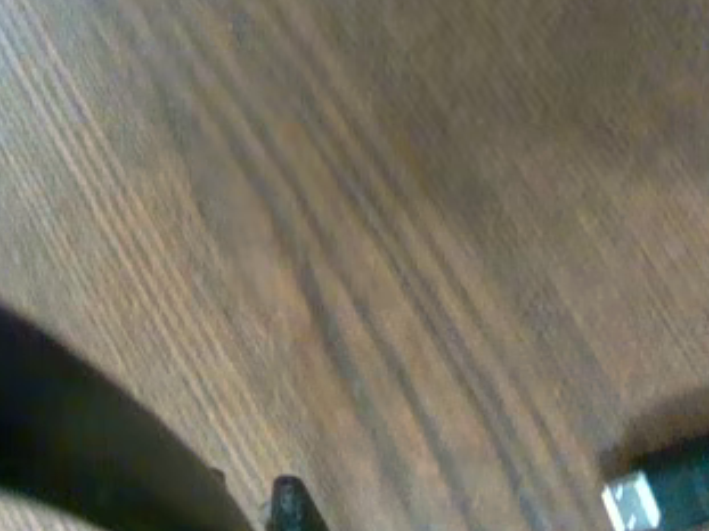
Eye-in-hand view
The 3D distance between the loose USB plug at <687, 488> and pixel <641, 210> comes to 55 millimeters.
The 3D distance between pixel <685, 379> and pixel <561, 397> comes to 24 millimeters.
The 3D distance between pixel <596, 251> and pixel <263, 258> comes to 67 millimeters.
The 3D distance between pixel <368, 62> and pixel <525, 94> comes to 32 millimeters.
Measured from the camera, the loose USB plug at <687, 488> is 154 millimeters away.
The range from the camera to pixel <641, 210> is 155 millimeters.
